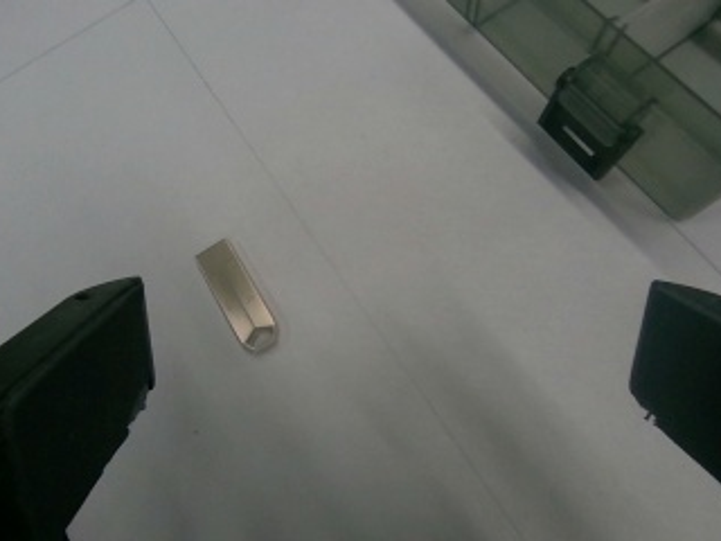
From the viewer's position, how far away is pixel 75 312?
0.240 ft

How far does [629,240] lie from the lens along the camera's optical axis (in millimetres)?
151

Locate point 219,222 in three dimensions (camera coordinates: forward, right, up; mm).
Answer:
(164, -48, 16)

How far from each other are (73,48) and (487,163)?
0.552ft

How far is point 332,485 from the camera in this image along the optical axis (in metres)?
0.138

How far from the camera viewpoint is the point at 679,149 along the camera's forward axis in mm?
127

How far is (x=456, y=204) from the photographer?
0.159 m

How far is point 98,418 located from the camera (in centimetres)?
7.0

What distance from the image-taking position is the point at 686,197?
5.45 inches

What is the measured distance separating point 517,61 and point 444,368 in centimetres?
10.6

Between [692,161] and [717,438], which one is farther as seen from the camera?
[692,161]

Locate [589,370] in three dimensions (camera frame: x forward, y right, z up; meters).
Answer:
(0.141, 0.065, -0.029)

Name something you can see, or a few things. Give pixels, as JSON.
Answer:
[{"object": "clear compartment box", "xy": [656, 102]}]

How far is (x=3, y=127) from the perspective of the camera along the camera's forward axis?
183mm

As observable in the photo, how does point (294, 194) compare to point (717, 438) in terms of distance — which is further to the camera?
point (294, 194)

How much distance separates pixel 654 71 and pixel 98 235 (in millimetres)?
173

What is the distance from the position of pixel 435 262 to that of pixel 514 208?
31mm

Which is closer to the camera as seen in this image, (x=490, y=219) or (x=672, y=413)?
(x=672, y=413)
